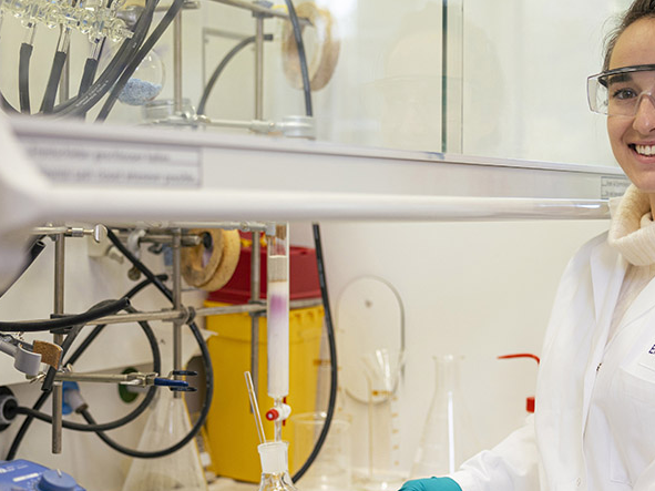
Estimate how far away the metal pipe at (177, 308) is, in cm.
167.9
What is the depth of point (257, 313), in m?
1.797
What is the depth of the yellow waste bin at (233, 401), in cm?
189.5
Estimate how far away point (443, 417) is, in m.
1.818
